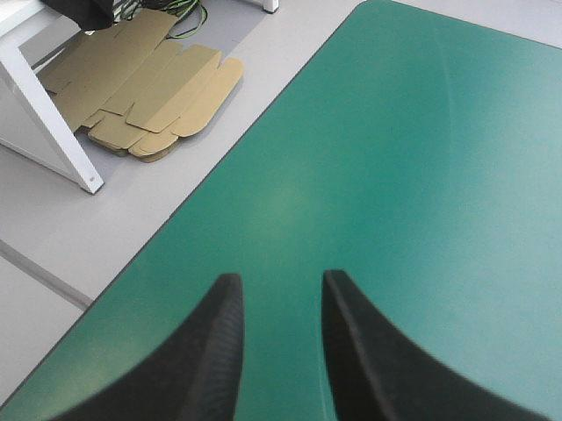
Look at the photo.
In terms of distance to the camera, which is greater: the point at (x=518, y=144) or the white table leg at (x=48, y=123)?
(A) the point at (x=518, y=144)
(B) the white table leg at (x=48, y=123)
(B)

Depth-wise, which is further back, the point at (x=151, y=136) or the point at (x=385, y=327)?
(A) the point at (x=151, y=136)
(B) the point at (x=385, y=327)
(A)

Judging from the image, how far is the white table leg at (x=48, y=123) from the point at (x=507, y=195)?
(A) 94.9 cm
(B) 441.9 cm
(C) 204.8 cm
(A)

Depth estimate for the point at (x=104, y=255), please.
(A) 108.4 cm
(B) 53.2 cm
(A)

